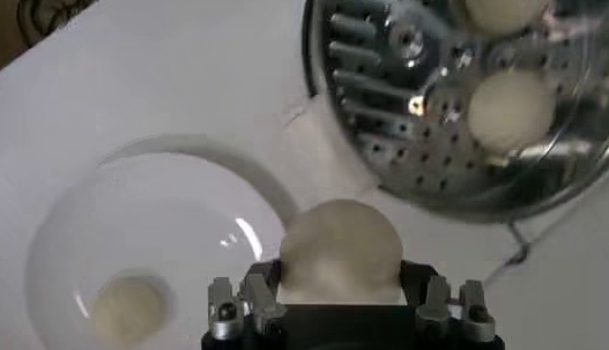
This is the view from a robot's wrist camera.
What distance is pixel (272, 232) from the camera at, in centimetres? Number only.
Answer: 48.7
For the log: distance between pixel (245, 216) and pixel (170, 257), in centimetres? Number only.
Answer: 10.9
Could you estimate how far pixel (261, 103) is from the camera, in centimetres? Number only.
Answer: 47.9
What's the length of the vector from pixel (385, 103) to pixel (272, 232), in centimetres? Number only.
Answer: 22.7
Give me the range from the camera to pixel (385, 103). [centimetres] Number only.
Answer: 35.3
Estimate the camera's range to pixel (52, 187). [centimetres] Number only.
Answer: 46.3
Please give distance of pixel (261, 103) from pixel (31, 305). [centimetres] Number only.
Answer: 36.9
